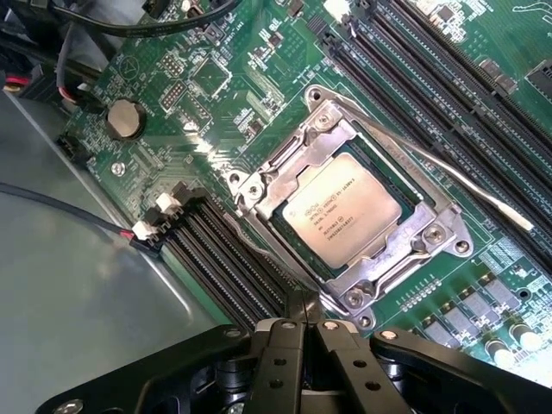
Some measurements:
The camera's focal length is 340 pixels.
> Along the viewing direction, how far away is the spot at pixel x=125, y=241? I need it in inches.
Roughly 7.1 in.
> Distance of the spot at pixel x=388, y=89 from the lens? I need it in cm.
I'd estimate 14.8 cm.
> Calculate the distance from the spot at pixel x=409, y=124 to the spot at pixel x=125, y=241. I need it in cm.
Best guess: 15.2 cm.
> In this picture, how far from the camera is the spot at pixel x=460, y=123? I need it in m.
Around 0.142 m.
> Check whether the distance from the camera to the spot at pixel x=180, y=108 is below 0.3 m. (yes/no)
Yes
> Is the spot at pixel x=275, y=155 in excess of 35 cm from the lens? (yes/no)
No
